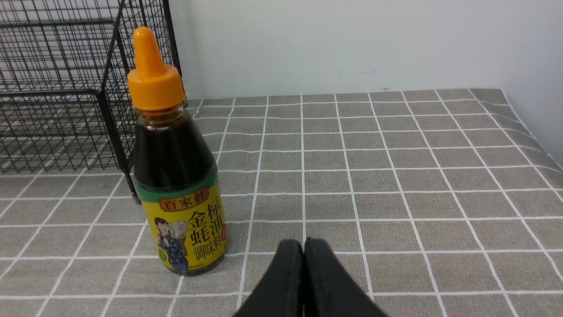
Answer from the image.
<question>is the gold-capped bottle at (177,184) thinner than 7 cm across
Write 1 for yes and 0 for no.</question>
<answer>1</answer>
